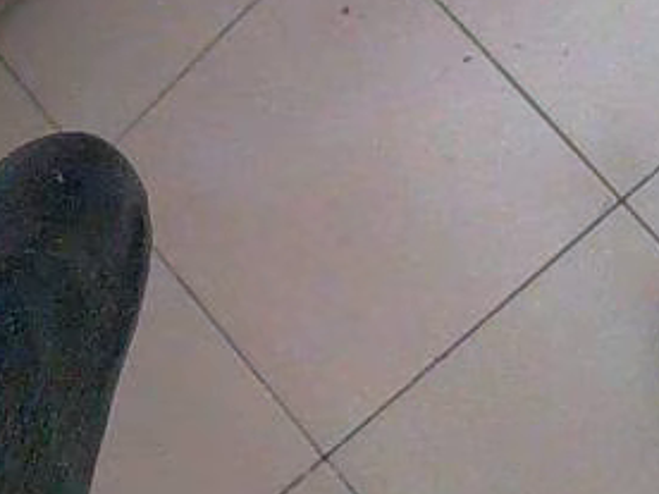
Prompt: Is pixel (x=17, y=428) nearer to the camera than pixel (x=452, y=418), or the other way round? Use a full sentence.
Response: Depth-wise, of pixel (x=452, y=418) and pixel (x=17, y=428), the nearer is pixel (x=17, y=428).

Prompt: Please tell me the depth of pixel (x=271, y=184) as seen from the camera. Use a full sentence.
Response: Pixel (x=271, y=184) has a depth from the camera of 737 millimetres.

Prompt: How far away does pixel (x=414, y=177) sit from the point where this was shot? Use a full sentence.
Response: From the lens, pixel (x=414, y=177) is about 704 millimetres away.

Prompt: Length of the straight line joining pixel (x=364, y=354) and pixel (x=414, y=177)? Use a full sentence.
Response: Between pixel (x=364, y=354) and pixel (x=414, y=177), the distance is 137 millimetres.

Prompt: Not the pixel distance, the real one: how far is pixel (x=516, y=318) from pixel (x=564, y=87)? Use a full sentence.
Response: Measured point to point, pixel (x=516, y=318) and pixel (x=564, y=87) are 168 millimetres apart.

Prompt: Judging from the image, how far is pixel (x=452, y=418) from pixel (x=271, y=184)? Use a full sentence.
Response: The vector from pixel (x=452, y=418) to pixel (x=271, y=184) has a length of 220 millimetres.

